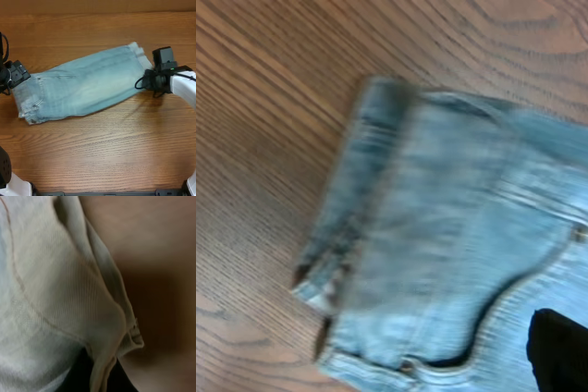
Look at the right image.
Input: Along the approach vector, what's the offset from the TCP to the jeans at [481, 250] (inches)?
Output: Roughly 5.1 in.
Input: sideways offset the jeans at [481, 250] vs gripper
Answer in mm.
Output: About 81 mm to the right, I think.
